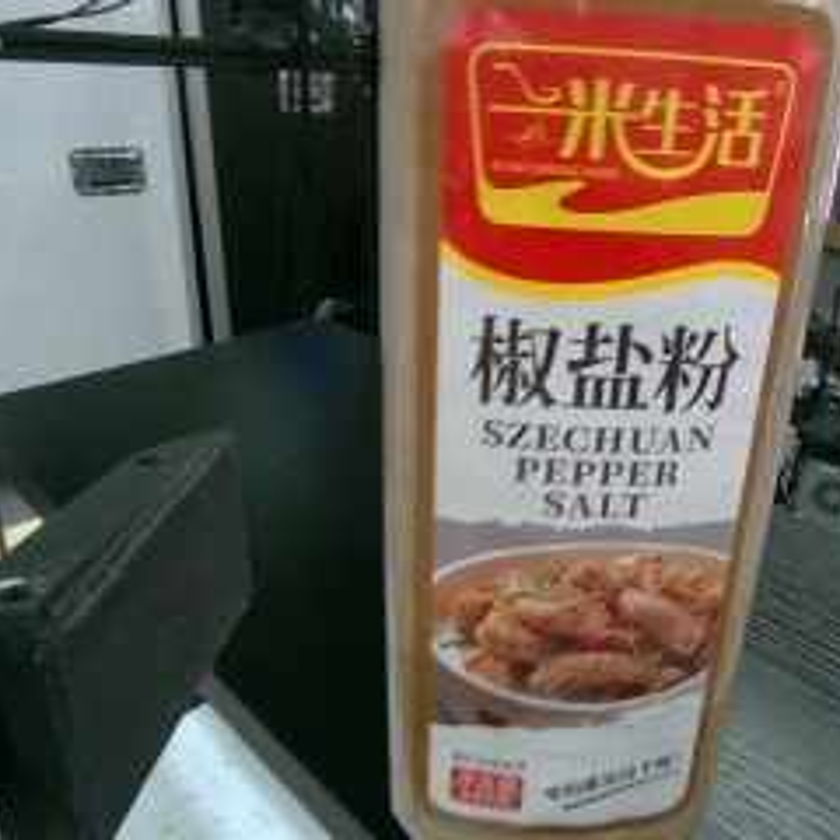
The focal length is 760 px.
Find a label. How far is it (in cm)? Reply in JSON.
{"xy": [628, 127], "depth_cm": 10.4}
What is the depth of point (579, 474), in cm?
12.1
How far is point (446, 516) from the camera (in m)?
0.13
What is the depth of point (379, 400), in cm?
37.3
